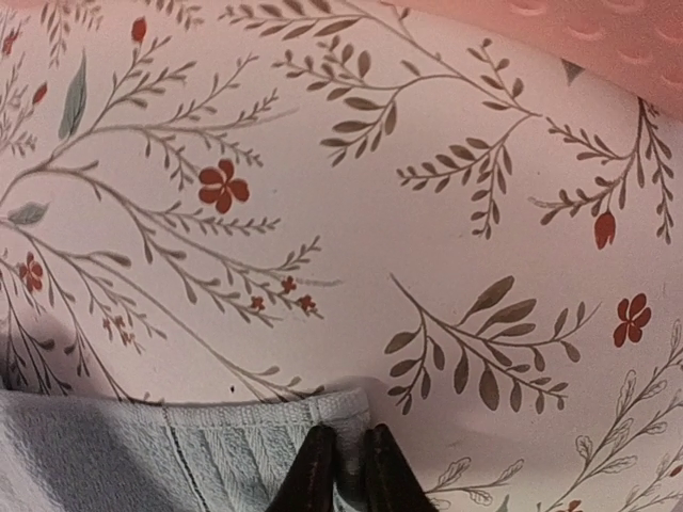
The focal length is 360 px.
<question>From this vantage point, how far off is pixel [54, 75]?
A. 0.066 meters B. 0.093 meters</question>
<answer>B. 0.093 meters</answer>
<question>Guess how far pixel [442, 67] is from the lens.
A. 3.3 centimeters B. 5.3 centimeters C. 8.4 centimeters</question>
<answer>C. 8.4 centimeters</answer>
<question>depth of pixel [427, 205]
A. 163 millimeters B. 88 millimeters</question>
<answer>B. 88 millimeters</answer>
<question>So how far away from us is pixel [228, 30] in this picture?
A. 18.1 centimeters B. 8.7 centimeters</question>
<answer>B. 8.7 centimeters</answer>
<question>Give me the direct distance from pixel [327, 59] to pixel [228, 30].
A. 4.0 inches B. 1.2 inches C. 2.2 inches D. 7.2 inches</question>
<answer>B. 1.2 inches</answer>
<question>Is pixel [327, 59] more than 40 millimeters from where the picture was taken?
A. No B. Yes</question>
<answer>B. Yes</answer>
